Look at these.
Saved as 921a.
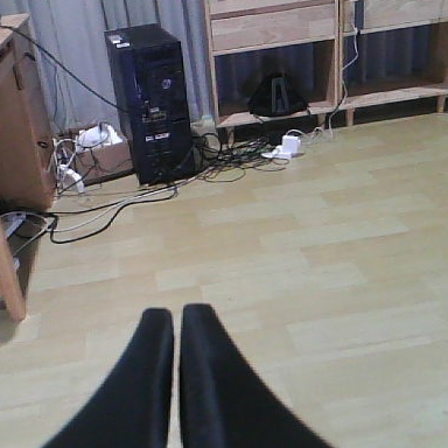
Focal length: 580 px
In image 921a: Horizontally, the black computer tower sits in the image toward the left.
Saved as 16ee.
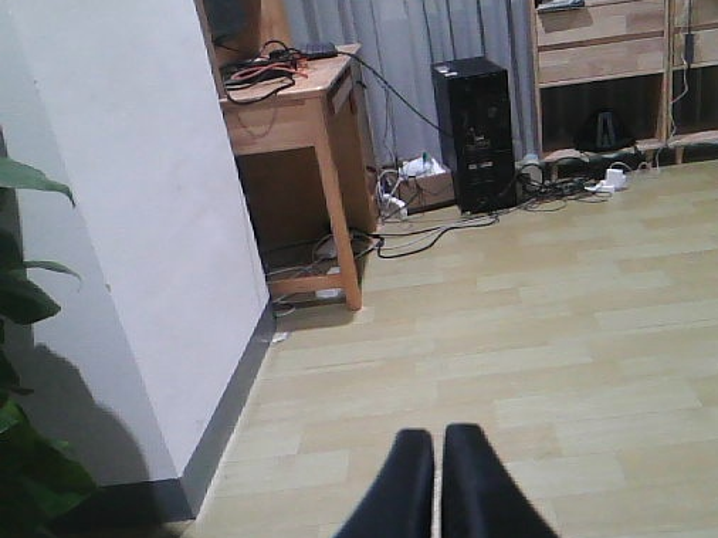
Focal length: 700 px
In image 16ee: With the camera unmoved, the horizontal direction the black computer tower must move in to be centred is left.
